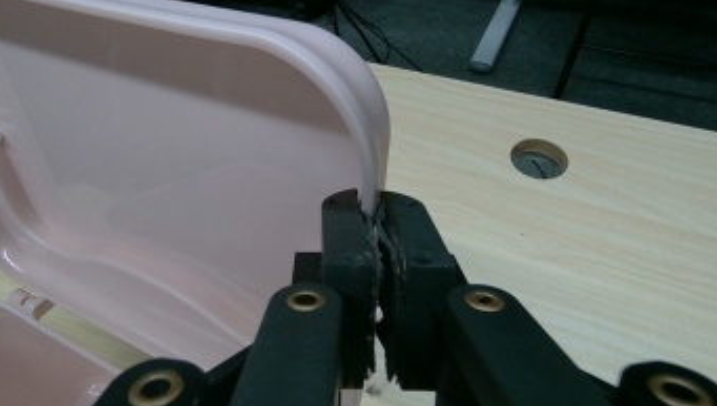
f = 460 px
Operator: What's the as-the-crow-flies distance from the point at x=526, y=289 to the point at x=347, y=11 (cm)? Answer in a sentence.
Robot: The point at x=347, y=11 lies at a distance from the point at x=526, y=289 of about 156.9 cm.
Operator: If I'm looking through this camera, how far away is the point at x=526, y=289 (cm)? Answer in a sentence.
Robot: In this image, the depth of the point at x=526, y=289 is roughly 35.1 cm.
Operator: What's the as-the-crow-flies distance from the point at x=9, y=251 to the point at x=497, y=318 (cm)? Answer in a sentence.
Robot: Taking depth into account, the point at x=9, y=251 and the point at x=497, y=318 are 26.8 cm apart.
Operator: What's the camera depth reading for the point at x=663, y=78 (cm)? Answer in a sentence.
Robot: Relative to the camera, the point at x=663, y=78 sits at a depth of 139.8 cm.
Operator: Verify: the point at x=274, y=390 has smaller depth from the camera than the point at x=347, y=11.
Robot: yep
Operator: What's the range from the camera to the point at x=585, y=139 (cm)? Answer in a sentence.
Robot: Along the camera's viewing axis, the point at x=585, y=139 is 43.7 cm out.
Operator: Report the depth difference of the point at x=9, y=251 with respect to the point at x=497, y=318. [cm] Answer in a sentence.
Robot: The extra depth of the point at x=9, y=251 over the point at x=497, y=318 is 16.7 cm.
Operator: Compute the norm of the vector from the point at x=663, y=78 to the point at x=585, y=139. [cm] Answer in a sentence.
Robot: From the point at x=663, y=78 to the point at x=585, y=139 it is 122.1 cm.
